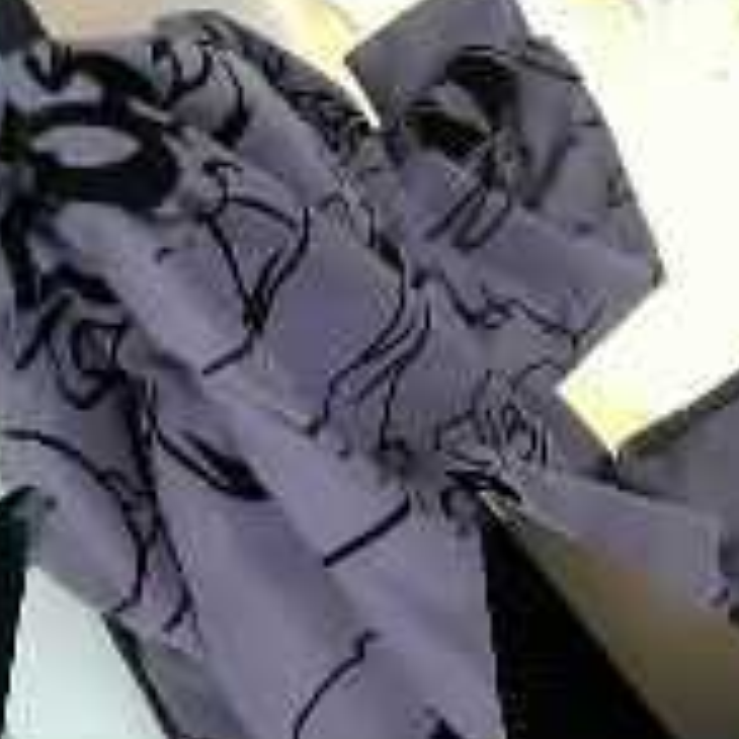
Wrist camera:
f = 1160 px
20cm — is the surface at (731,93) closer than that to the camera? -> Nope.
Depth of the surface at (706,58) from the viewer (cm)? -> It's roughly 49.4cm from the lens.
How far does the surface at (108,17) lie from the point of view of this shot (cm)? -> The surface at (108,17) sits about 52.9cm away.
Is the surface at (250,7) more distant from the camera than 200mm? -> Yep.
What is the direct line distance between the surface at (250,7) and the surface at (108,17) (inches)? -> roughly 2.6in
